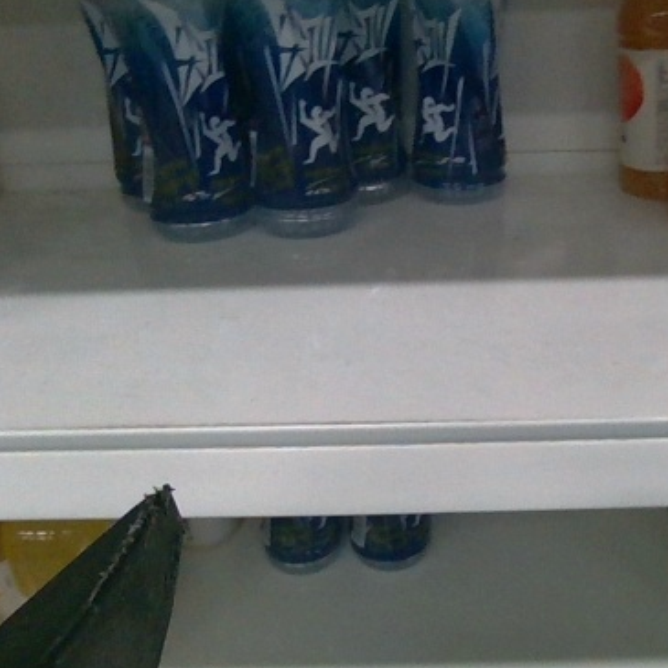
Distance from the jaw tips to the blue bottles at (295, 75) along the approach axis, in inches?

Something like 14.5in.

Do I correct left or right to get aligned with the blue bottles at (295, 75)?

Easy: left.

